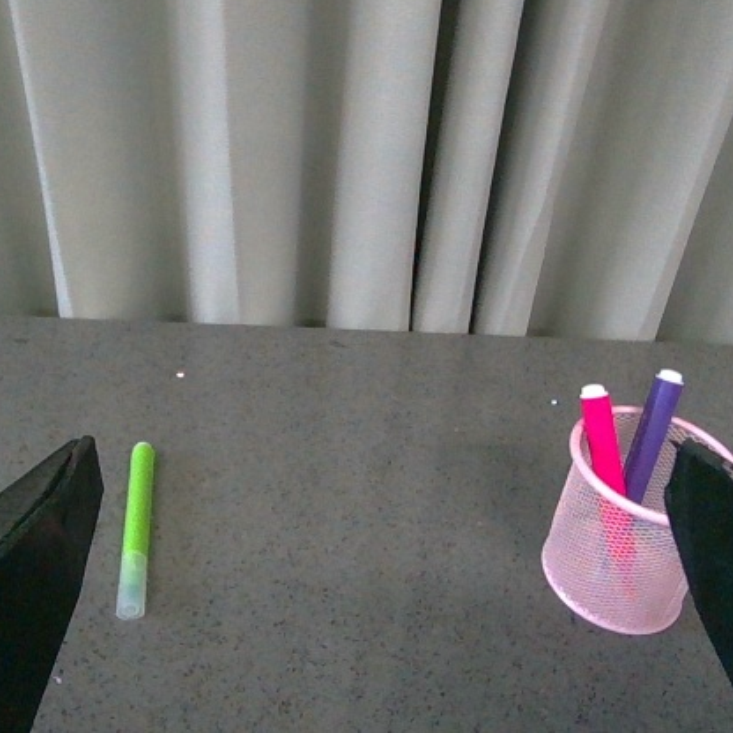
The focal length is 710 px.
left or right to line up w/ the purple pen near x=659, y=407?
right

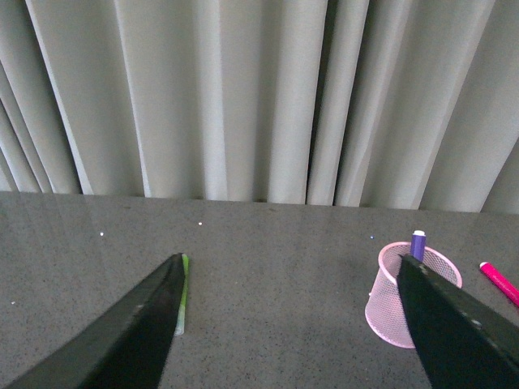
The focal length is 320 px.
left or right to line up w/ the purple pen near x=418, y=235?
right

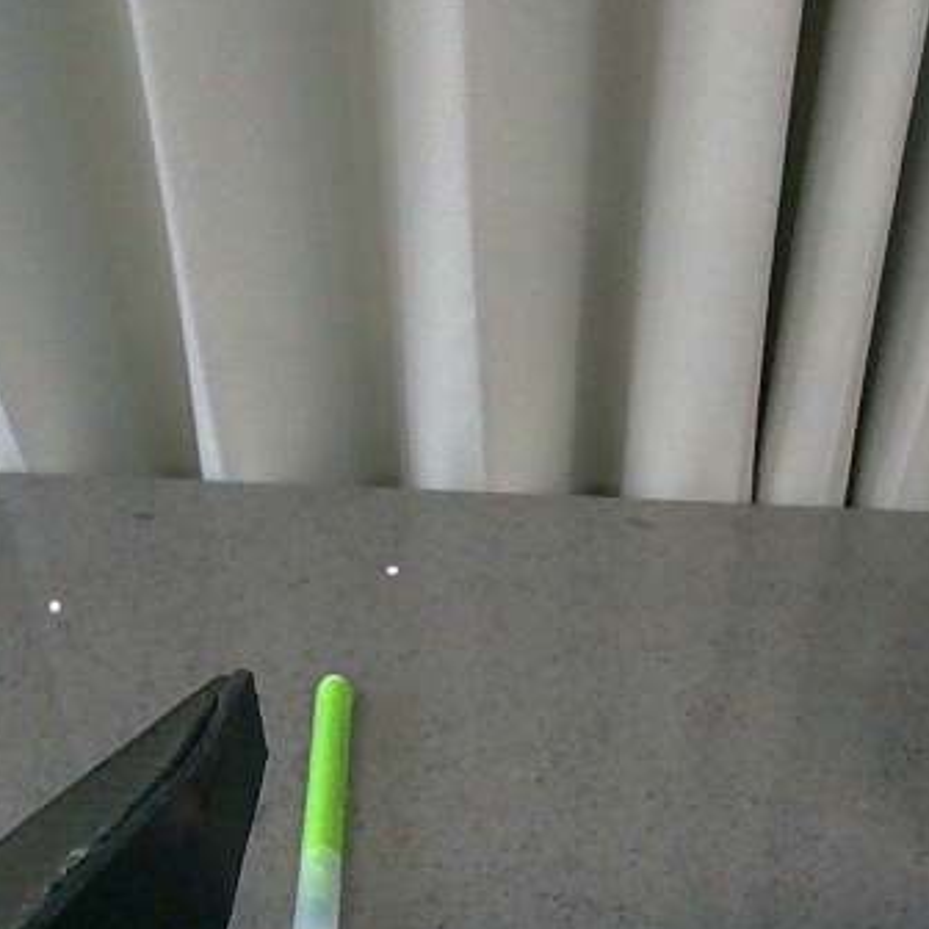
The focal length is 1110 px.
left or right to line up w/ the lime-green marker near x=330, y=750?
left

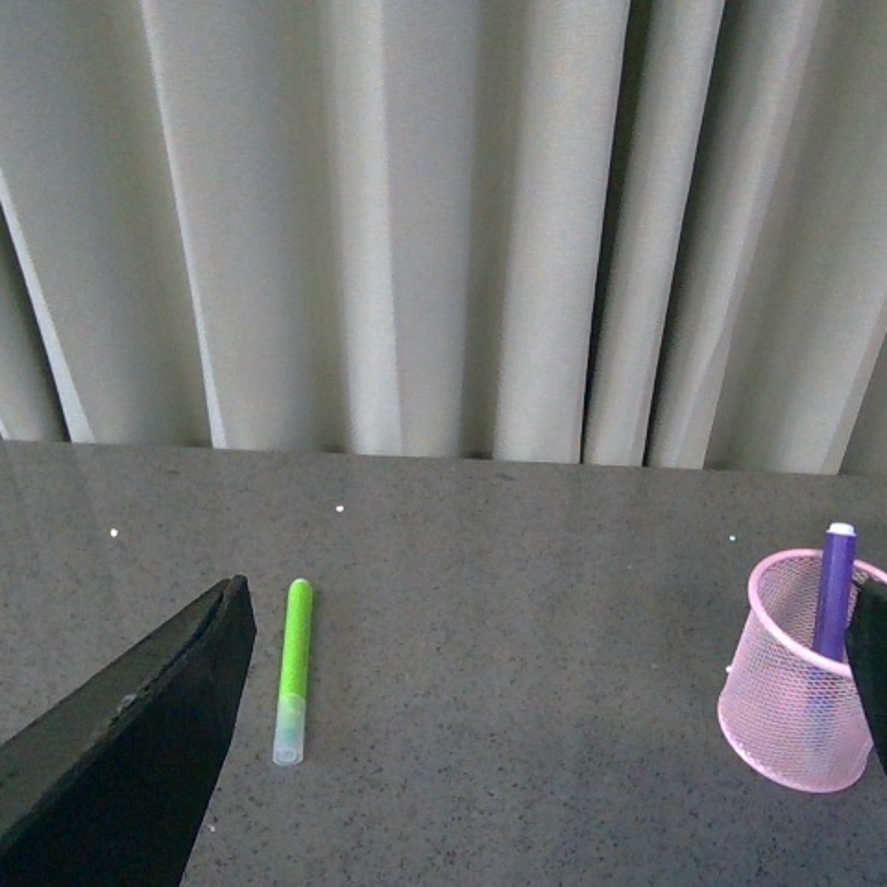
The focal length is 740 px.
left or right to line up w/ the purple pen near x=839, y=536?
right

